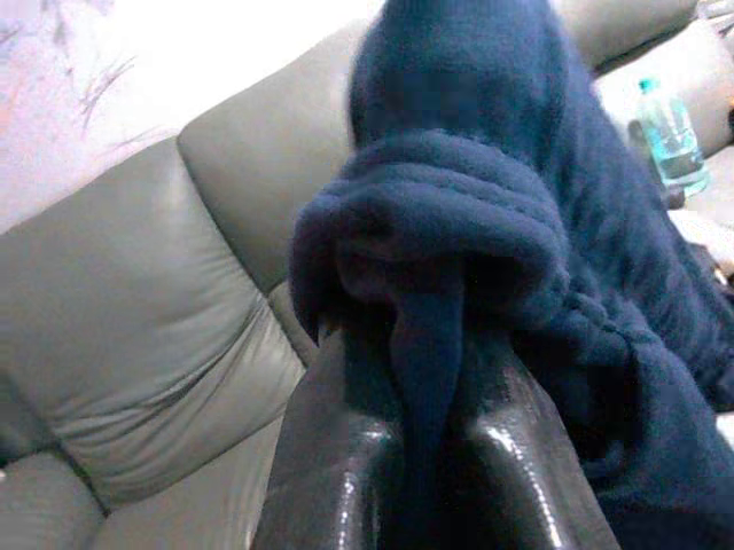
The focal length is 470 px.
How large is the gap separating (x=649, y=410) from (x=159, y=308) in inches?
35.99

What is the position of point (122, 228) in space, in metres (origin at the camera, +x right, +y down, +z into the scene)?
(-0.464, -0.082, 0.873)

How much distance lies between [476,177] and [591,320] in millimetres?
43

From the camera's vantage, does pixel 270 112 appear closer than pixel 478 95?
No

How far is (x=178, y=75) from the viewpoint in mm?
992

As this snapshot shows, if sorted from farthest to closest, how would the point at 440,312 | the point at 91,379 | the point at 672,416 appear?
the point at 91,379 > the point at 672,416 > the point at 440,312

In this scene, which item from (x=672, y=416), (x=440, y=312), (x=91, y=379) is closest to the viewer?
(x=440, y=312)

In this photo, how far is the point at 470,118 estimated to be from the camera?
76 millimetres

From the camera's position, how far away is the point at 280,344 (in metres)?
0.96

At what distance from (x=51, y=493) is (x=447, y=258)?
1.11m

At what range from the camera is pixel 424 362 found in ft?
0.20

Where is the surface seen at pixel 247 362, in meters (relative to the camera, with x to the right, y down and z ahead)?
(-0.243, 0.182, 0.931)

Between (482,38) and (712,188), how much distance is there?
39.27 inches

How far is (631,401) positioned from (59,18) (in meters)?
1.21

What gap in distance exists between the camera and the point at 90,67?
0.97m

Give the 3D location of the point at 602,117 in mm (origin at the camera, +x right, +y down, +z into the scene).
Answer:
(55, -36, 108)

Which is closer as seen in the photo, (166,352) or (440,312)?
(440,312)

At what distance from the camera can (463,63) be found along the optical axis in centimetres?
7.5

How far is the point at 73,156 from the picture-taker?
3.359 feet

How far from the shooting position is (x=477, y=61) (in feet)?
0.25

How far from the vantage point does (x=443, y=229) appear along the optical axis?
0.06 m

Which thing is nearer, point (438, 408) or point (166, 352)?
point (438, 408)
